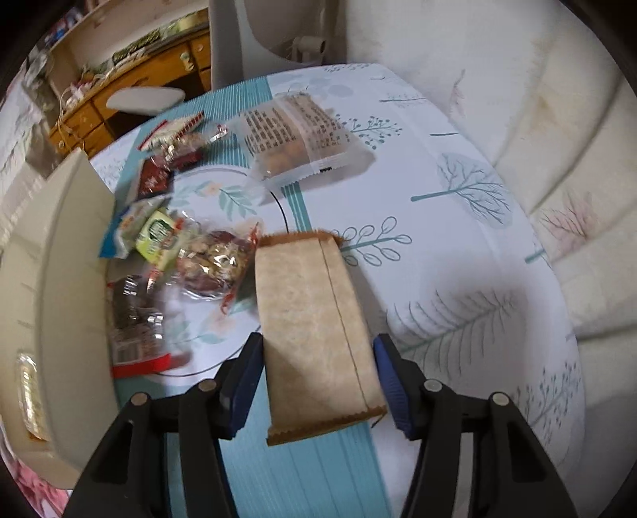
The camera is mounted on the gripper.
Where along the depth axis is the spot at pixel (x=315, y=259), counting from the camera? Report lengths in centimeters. 15.2 centimeters
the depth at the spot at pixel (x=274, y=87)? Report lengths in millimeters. 277 millimeters
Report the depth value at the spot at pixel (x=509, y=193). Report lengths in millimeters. 195 millimeters
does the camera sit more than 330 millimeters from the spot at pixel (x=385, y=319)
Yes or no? no
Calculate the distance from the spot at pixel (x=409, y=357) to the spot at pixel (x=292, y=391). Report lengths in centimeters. 8.4 centimeters
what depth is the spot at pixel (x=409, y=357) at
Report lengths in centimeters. 14.7 centimeters
